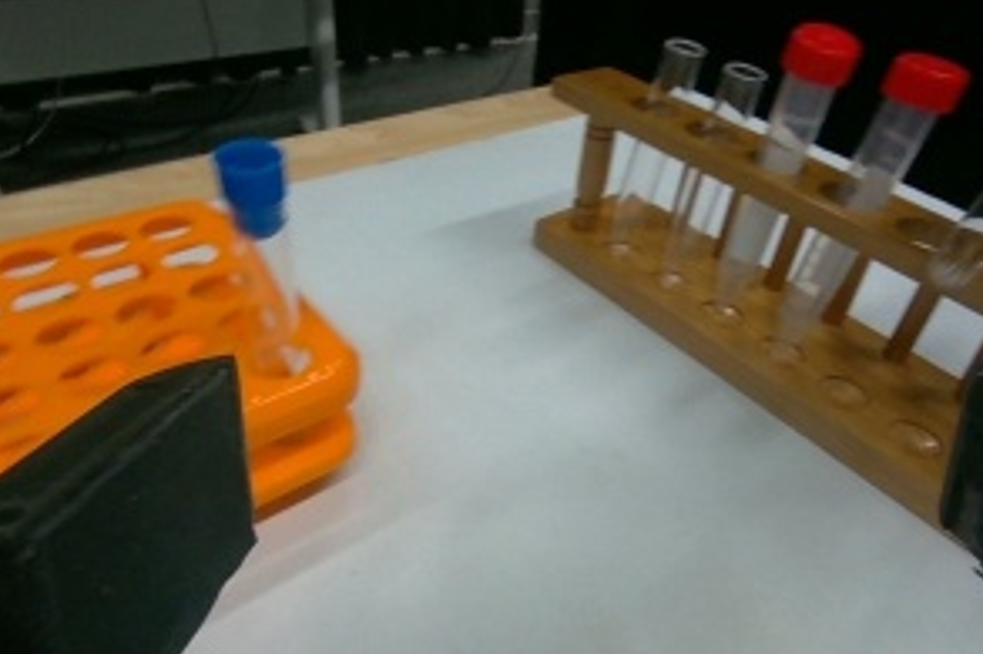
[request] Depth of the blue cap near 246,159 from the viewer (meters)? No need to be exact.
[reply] Measured from the camera, the blue cap near 246,159 is 0.17 meters away.
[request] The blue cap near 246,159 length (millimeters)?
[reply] The maximum extent of the blue cap near 246,159 is roughly 23 millimeters.
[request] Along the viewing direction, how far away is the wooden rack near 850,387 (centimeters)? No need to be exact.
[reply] The z-distance from the camera to the wooden rack near 850,387 is 28 centimeters.
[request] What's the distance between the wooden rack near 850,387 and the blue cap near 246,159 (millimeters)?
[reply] The 3D distance between the wooden rack near 850,387 and the blue cap near 246,159 comes to 230 millimeters.
